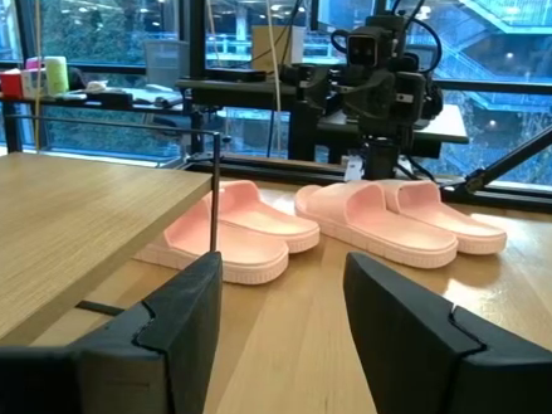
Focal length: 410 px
[request] Operator question: is the slide at (343, 207) to the gripper's left in this view?
1: Yes
2: No
[reply] 2
